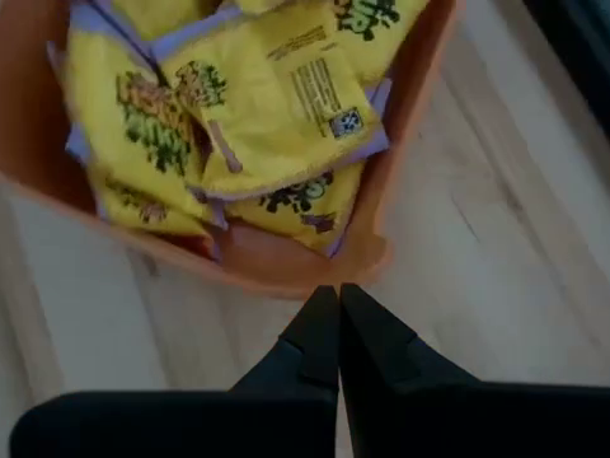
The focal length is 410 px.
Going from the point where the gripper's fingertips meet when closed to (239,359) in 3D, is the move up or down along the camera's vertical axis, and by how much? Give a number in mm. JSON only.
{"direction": "down", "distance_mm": 39}

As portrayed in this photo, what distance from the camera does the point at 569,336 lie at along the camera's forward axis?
0.652 feet

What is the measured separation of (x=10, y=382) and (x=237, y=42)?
176mm

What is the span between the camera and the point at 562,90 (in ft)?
0.755

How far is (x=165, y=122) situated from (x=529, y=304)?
0.184 metres

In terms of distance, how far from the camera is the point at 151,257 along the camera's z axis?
0.629 ft

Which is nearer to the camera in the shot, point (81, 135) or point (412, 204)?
point (81, 135)

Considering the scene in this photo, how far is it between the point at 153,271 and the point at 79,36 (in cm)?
10.1

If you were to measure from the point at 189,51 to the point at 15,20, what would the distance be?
0.060 metres

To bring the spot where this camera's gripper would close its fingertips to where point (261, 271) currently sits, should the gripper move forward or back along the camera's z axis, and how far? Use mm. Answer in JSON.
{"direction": "forward", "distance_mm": 73}

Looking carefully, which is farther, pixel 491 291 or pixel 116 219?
pixel 491 291

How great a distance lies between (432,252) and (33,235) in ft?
0.628

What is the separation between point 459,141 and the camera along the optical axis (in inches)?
8.58

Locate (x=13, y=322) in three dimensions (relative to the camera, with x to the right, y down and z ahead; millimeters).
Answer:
(-133, 42, 180)

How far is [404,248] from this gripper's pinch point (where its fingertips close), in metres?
0.103

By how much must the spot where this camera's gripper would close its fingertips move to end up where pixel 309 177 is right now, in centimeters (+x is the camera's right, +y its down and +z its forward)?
(-0.4, -4.0, 5.8)

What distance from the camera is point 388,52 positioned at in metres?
0.168

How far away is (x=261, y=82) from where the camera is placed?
0.542 ft

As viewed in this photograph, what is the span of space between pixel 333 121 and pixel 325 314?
0.099m

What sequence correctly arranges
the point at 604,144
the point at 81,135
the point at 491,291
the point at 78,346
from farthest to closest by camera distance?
1. the point at 604,144
2. the point at 491,291
3. the point at 78,346
4. the point at 81,135

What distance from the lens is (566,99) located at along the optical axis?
0.751ft

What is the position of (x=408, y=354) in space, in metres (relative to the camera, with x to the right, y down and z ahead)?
(0.017, 0.021, 0.068)

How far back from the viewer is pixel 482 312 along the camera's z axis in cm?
19.8

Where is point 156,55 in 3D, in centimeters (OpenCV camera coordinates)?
(-6.0, -7.0, 16.3)

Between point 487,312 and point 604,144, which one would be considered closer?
point 487,312

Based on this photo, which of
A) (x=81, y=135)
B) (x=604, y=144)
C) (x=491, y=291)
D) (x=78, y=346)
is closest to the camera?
(x=81, y=135)

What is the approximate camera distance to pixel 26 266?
18.6 centimetres
